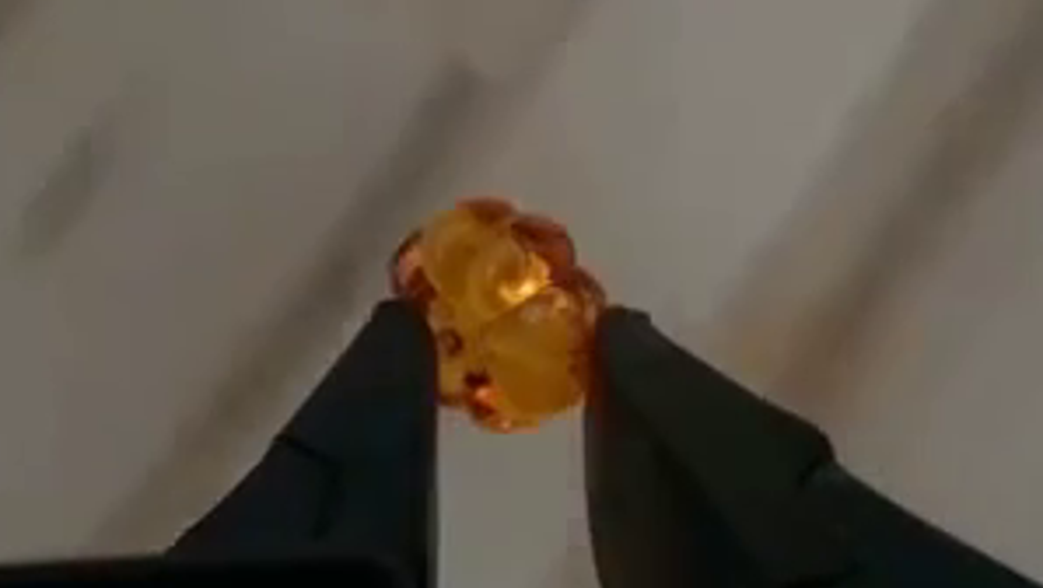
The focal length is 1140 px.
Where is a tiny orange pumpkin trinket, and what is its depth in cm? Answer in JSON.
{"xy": [498, 285], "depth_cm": 10.6}
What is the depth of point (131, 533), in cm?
16.2
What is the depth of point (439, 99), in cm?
16.5
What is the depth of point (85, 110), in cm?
16.5
